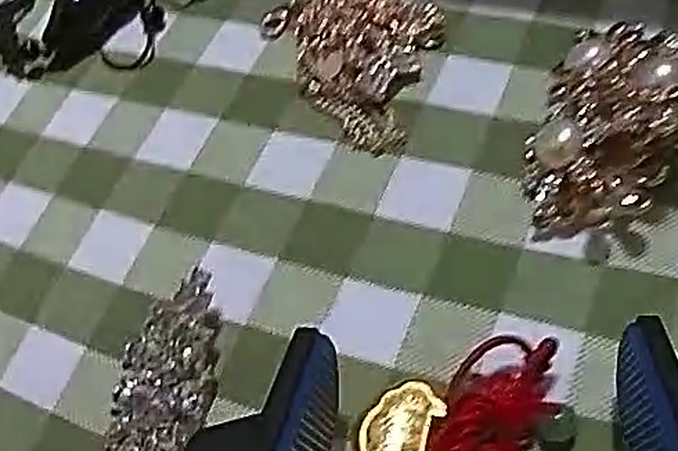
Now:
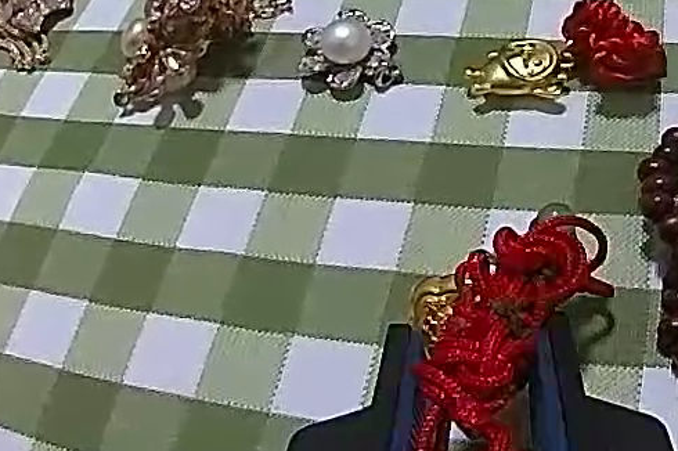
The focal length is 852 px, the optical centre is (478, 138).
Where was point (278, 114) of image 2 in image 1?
out of view
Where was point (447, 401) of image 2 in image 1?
on the gripper
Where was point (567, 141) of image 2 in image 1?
out of view
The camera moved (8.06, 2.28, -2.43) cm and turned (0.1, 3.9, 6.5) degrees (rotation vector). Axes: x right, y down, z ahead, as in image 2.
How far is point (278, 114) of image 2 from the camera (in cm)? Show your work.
In image 1: out of view, so can't triangulate
Estimated depth ≈ 17.1 cm
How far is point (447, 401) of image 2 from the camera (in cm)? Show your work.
In image 1: it moves with the camera, so can't triangulate
Estimated depth ≈ 9.6 cm
